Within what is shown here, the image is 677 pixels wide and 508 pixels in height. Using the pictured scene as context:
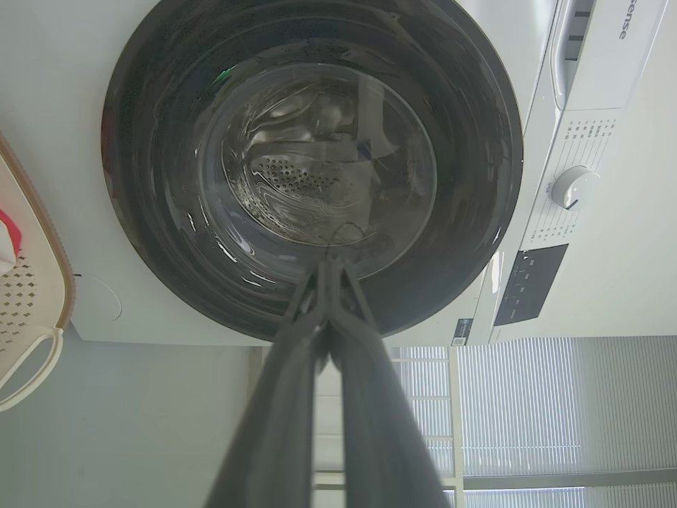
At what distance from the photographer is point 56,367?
61.6 cm

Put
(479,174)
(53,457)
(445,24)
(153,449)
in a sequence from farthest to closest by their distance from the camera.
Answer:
(153,449) > (53,457) > (479,174) > (445,24)

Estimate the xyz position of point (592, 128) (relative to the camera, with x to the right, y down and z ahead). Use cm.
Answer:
(31.4, -15.6, 40.9)

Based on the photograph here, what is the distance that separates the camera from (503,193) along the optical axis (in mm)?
406

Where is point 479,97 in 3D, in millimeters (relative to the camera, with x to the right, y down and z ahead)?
(149, -166, 355)

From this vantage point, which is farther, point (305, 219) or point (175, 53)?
point (305, 219)

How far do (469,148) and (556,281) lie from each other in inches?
12.53

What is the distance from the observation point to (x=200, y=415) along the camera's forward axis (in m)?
1.229

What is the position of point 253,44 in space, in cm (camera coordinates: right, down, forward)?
(-8.8, -21.6, 34.7)

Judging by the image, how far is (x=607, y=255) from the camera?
1.782 ft

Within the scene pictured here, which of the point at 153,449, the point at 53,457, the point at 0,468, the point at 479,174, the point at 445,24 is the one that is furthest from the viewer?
the point at 153,449

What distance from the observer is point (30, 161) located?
0.440 m

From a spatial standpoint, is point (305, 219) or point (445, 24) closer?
point (445, 24)

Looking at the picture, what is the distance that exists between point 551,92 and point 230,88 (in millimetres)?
366

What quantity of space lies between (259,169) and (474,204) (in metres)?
0.290

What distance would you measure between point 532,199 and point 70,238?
0.662 metres

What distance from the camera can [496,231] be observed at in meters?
0.432

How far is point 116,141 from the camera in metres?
0.384

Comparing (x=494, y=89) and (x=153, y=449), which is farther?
(x=153, y=449)

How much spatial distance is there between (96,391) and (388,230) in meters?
0.696

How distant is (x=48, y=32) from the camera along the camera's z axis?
1.163ft

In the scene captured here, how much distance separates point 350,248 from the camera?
1.710ft

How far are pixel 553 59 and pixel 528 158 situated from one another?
0.370 ft
